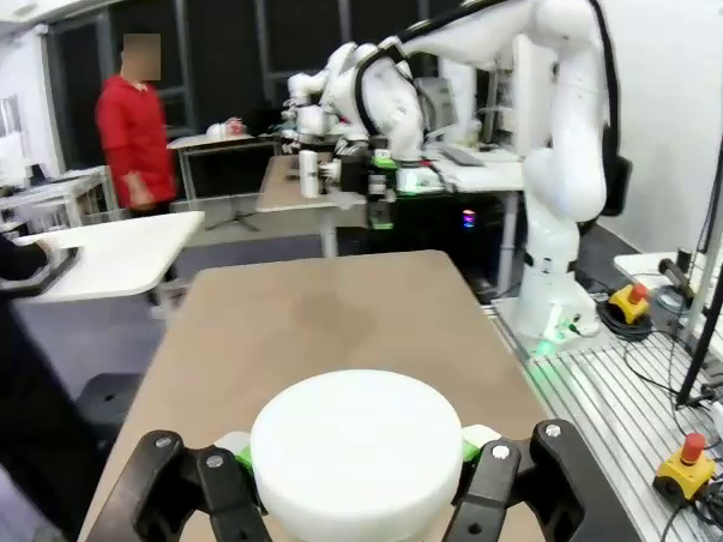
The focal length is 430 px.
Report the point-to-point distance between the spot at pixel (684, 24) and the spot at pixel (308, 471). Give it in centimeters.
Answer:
326
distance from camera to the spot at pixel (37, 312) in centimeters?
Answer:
270
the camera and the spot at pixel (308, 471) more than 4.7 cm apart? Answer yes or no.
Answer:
Yes
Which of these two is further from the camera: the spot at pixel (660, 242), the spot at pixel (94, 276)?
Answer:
spot at pixel (660, 242)
